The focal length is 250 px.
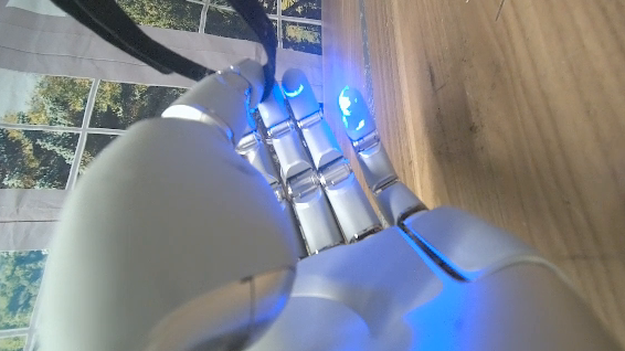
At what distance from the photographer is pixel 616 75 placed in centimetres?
11.1

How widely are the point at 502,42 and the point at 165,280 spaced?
225 mm

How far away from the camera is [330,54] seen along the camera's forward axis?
608mm

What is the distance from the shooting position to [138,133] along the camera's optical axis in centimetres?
6.2

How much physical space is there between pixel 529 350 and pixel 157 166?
8.5 centimetres

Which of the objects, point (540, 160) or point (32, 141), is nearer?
point (540, 160)

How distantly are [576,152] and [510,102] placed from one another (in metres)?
0.05

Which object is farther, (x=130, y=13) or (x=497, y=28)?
(x=130, y=13)

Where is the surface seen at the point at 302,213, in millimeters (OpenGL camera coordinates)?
(-5, -18, -126)

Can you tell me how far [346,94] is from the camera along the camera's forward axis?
0.429ft

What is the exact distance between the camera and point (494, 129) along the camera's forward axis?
0.554 feet

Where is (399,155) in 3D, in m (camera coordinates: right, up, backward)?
(0.102, 0.021, -0.286)

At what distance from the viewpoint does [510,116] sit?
0.518 feet

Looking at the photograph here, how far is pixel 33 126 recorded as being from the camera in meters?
0.50

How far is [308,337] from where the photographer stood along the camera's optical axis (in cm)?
5.9

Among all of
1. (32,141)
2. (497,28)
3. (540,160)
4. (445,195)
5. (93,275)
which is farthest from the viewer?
(32,141)

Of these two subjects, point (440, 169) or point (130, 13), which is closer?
point (440, 169)

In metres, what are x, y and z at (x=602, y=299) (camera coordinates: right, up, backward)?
(0.135, -0.053, -0.108)

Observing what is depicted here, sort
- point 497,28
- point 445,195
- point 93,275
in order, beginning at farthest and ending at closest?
1. point 445,195
2. point 497,28
3. point 93,275

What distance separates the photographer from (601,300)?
0.355 feet

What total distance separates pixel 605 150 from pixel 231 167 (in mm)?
167

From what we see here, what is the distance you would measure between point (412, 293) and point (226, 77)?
0.10 m

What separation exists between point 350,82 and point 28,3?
0.73m
